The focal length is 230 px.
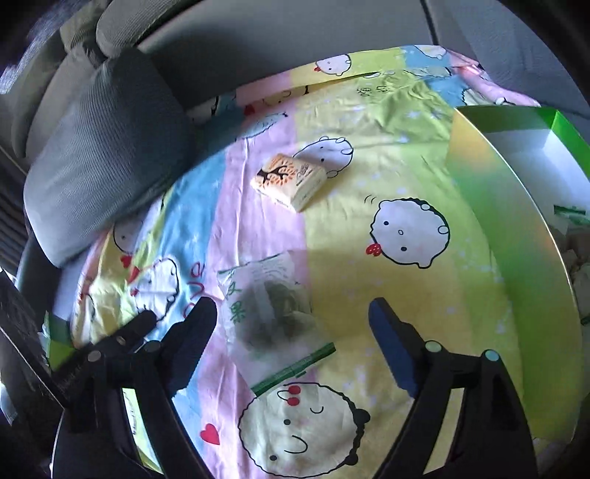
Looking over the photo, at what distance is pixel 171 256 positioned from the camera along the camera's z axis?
26.8 centimetres

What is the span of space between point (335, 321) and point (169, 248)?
0.240 metres

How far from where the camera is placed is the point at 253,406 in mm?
146

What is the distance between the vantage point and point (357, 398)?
0.407 ft

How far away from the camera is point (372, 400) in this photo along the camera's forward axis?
0.119m

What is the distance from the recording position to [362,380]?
130 mm

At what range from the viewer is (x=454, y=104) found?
220 mm

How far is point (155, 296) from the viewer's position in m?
0.244

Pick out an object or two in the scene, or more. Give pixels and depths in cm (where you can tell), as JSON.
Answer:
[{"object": "grey cushion", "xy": [103, 165]}, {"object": "green box", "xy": [516, 220]}, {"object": "cartoon blanket", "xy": [368, 177], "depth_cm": 21.1}, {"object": "orange tissue pack", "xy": [290, 181], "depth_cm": 21.5}]

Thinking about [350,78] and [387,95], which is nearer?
[387,95]

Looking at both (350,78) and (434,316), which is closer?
(434,316)

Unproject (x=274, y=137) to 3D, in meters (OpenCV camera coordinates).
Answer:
(-0.031, -0.152, 0.312)

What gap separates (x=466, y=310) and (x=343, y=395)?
0.353 feet

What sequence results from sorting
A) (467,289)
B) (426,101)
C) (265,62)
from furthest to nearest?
(265,62)
(426,101)
(467,289)

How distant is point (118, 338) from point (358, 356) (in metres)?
0.160

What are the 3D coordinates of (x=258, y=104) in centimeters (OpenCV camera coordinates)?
(-7.7, -28.3, 40.9)

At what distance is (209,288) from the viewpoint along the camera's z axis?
219mm

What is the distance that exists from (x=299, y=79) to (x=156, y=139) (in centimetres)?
28.6
